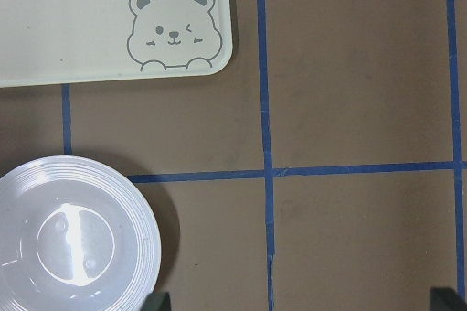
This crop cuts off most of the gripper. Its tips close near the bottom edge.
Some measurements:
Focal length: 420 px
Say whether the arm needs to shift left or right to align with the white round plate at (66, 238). left
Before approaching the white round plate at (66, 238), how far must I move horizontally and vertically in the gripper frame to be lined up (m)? left by 0.258 metres, then down by 0.087 metres
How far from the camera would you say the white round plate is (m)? around 0.517 metres
